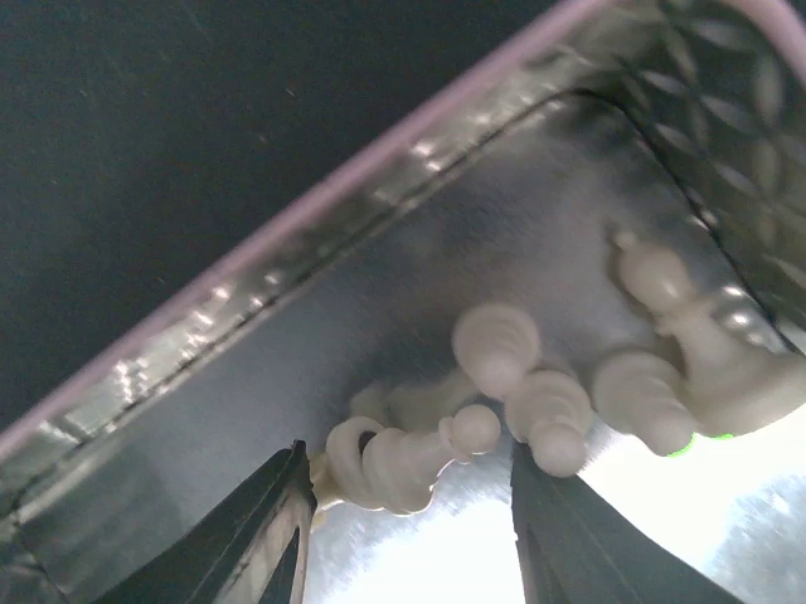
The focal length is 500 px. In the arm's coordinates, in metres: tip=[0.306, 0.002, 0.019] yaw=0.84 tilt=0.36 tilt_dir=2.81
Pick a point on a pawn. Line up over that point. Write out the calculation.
Pawn: at (404, 464)
Where the gripper would land: (412, 474)
Gap right in the picture ~ -0.001 m
Gap up in the picture ~ 0.003 m
Picture right, in the arm's axes = (cos(yaw), sin(yaw)) = (cos(0.84), sin(0.84)) = (0.667, 0.745)
Picture up, in the arm's axes = (-sin(yaw), cos(yaw)) = (-0.745, 0.667)
Move = gap right * picture right + gap up * picture up = -0.001 * (0.667, 0.745) + 0.003 * (-0.745, 0.667) = (-0.003, 0.001) m
New position = tip + move = (0.306, 0.002) + (-0.003, 0.001) = (0.303, 0.003) m
Length of the move = sqrt((-0.003)**2 + 0.001**2) = 0.003 m
Lined up before moving (within 0.02 m)? 0.003 < 0.02, so yes
